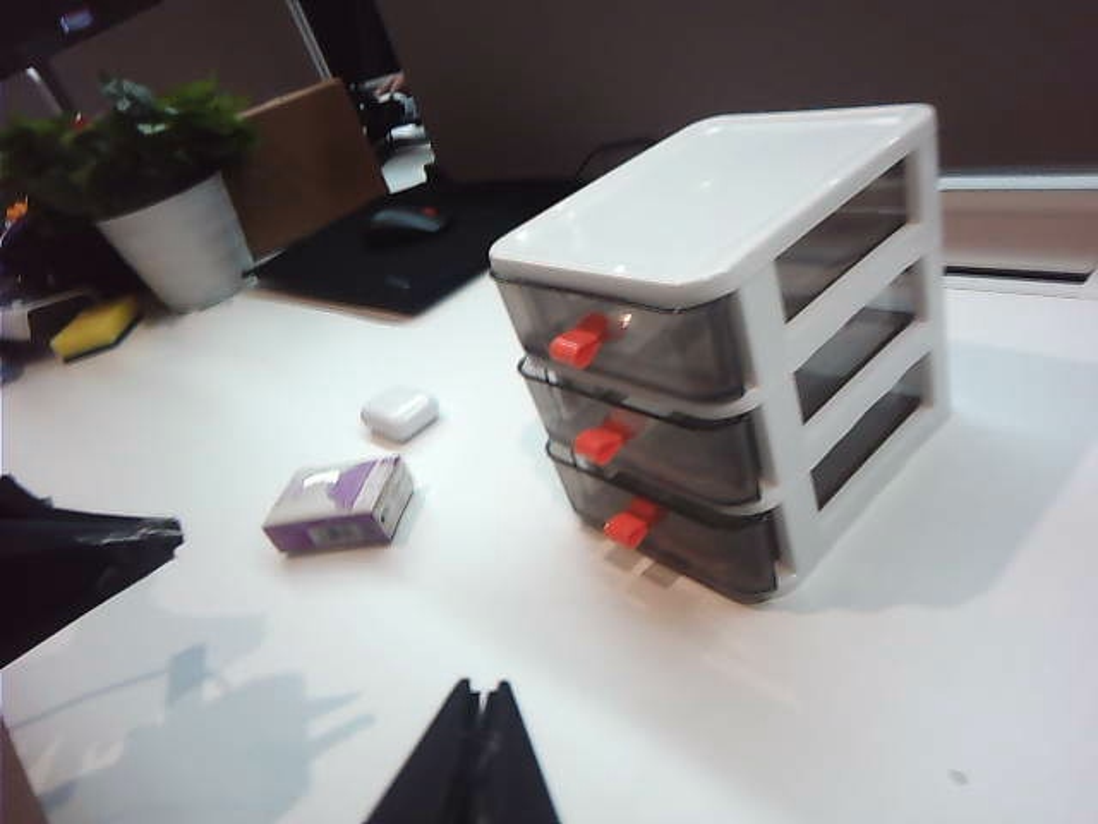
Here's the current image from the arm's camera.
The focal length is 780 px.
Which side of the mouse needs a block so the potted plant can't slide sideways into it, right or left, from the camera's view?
left
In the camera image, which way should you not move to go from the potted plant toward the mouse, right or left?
left
